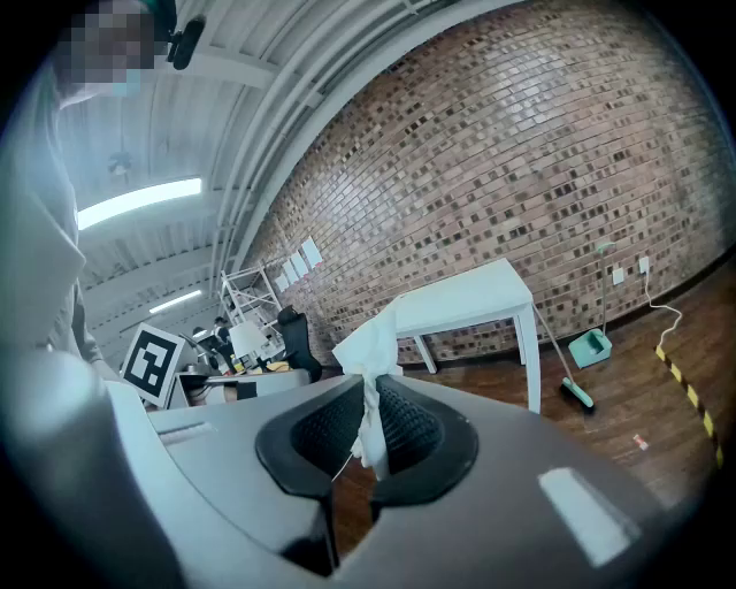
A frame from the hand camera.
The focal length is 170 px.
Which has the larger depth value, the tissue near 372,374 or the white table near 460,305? white table
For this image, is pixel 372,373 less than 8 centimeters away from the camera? no
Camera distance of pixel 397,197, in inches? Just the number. 44.0
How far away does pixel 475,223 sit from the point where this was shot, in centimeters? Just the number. 91.3
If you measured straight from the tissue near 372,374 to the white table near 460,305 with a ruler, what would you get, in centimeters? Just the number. 64.3
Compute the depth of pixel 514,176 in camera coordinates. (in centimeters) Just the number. 69.6
